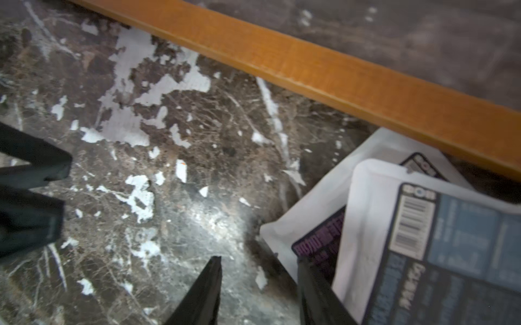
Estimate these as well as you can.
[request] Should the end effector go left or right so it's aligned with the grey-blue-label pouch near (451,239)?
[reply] right
